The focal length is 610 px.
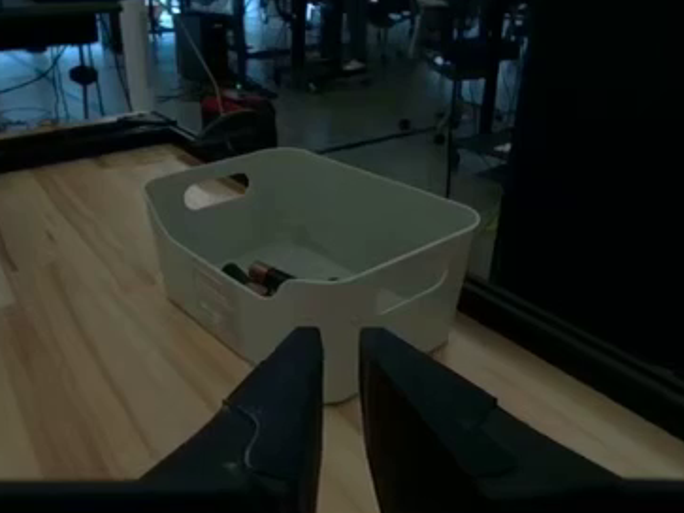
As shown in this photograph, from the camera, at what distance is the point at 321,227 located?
47.3 cm

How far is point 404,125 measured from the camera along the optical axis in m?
3.35

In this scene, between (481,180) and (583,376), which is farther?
(481,180)

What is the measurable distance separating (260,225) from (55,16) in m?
0.74

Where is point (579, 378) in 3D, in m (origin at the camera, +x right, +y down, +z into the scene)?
(0.134, 0.069, 0.364)

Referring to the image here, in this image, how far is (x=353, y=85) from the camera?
13.093 feet

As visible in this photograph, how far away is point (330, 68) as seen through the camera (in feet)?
12.54

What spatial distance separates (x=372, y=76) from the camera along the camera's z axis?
408.3 cm

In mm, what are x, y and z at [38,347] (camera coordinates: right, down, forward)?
(-188, 57, 362)

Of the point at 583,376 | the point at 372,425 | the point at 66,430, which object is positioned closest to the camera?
the point at 372,425

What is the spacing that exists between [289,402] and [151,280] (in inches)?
15.43

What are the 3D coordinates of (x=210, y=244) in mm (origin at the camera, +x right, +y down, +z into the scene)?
(-100, -9, 456)

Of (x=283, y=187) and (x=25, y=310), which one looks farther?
(x=283, y=187)

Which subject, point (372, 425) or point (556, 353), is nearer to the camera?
point (372, 425)

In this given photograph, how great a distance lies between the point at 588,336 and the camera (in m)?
0.37

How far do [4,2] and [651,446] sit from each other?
1.08 metres

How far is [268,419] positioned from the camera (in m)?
0.07

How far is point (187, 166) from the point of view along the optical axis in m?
0.67

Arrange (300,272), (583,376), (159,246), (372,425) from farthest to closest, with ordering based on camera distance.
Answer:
(300,272), (159,246), (583,376), (372,425)

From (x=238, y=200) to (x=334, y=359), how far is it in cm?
19.3

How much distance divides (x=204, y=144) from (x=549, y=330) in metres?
0.45

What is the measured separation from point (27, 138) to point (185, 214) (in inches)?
16.21

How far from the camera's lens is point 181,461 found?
2.37 inches
